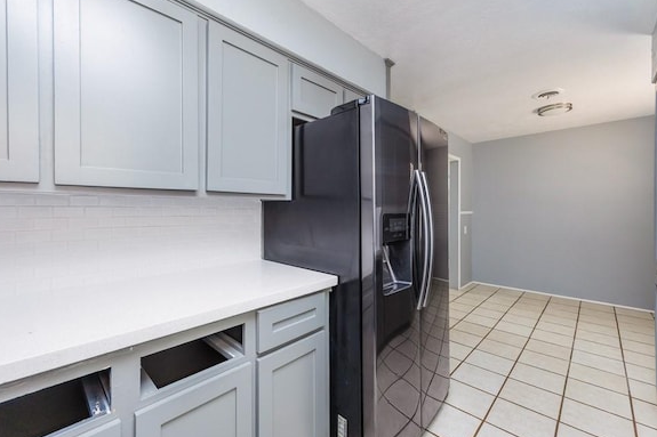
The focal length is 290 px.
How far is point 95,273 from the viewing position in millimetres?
1246

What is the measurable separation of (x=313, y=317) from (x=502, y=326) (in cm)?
293

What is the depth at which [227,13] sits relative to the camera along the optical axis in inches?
57.0

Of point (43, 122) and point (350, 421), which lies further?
point (350, 421)

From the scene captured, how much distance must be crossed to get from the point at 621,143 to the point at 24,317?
5.82m

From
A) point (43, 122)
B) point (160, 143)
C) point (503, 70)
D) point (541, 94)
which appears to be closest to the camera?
point (43, 122)

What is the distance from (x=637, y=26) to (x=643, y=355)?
268 centimetres

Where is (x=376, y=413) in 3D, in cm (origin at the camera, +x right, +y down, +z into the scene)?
(21, 86, 134)

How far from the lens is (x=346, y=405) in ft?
4.63

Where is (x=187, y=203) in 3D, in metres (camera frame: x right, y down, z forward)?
(-0.77, -0.08, 1.56)

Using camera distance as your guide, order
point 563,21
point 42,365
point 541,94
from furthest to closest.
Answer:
point 541,94
point 563,21
point 42,365

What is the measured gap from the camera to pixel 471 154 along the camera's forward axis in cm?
511

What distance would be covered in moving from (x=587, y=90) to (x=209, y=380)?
13.0 feet

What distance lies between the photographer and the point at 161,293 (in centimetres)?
113

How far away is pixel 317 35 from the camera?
186cm

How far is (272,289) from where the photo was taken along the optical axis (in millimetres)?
1201

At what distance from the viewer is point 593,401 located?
2.11 m

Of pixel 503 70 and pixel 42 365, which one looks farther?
pixel 503 70

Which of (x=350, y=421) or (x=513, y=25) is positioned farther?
(x=513, y=25)

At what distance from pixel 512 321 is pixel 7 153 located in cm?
433

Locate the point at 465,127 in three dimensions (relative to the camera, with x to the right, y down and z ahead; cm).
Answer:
(193, -130, 421)

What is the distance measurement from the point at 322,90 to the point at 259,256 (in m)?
1.11

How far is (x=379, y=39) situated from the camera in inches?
82.6
